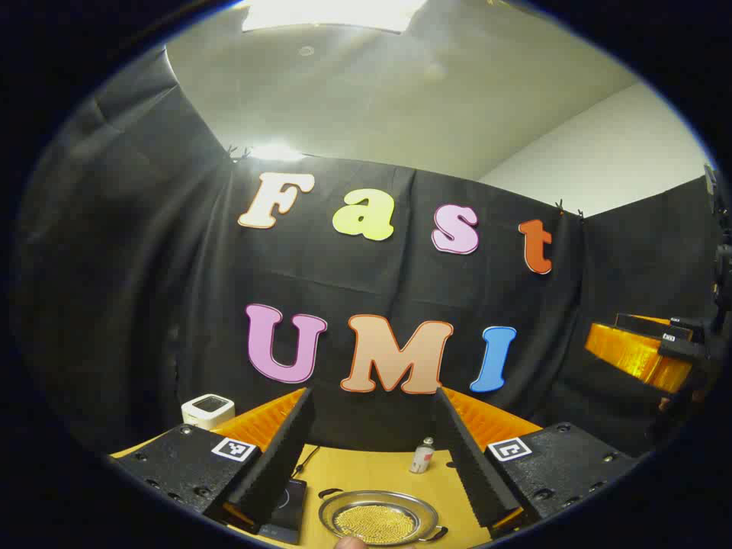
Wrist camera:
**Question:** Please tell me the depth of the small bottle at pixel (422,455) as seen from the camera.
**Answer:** approximately 52.8 cm

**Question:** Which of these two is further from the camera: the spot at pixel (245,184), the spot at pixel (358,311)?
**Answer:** the spot at pixel (245,184)

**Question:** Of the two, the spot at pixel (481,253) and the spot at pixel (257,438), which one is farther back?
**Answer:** the spot at pixel (481,253)

